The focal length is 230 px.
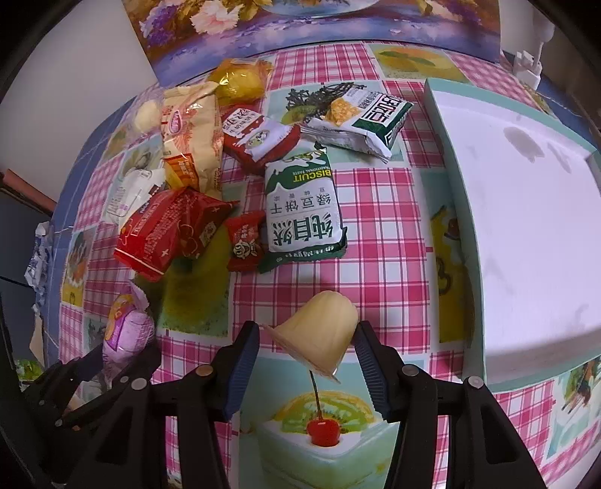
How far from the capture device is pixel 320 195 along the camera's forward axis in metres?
0.124

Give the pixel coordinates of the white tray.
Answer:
(526,225)

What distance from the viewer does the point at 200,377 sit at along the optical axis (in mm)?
70

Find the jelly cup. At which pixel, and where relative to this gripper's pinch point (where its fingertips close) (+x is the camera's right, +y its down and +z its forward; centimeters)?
[319,334], offset (0.6, -0.5, -2.8)

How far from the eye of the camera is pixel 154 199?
0.136 meters

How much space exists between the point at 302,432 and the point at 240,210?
0.516ft

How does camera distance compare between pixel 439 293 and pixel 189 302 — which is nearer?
pixel 439 293

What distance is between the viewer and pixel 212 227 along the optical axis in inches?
6.17

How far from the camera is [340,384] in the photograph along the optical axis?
11.9 centimetres

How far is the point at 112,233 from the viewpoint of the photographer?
20.3 centimetres

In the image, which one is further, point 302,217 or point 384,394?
point 302,217

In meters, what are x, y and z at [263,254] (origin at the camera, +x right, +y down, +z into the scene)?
(-0.025, -0.006, 0.139)

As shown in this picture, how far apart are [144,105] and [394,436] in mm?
449

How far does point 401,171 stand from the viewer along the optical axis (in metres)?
0.144

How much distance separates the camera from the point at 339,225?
0.389 feet

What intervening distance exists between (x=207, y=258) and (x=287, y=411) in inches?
4.68

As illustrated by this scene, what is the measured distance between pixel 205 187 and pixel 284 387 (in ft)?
0.490

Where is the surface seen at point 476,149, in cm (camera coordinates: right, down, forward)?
(14.0, -9.4, 13.1)

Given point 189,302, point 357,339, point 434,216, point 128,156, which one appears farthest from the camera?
point 128,156
